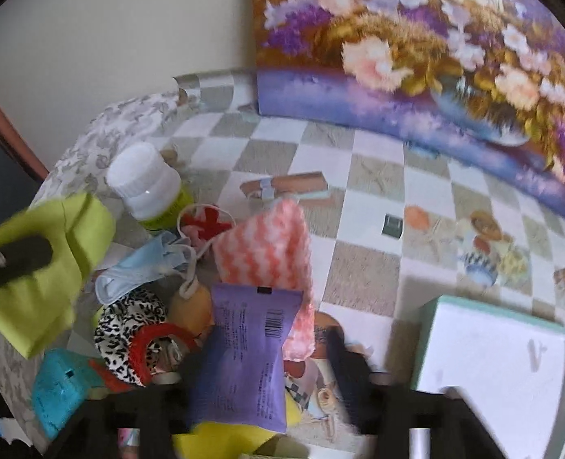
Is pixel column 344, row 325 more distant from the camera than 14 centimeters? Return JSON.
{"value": true}
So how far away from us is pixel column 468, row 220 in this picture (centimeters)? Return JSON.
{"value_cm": 23.1}
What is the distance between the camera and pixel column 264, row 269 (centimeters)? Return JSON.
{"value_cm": 18.2}
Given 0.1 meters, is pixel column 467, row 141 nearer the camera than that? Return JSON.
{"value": false}
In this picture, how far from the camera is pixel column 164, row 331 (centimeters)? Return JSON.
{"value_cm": 15.2}
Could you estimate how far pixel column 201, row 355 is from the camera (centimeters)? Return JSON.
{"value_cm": 8.4}
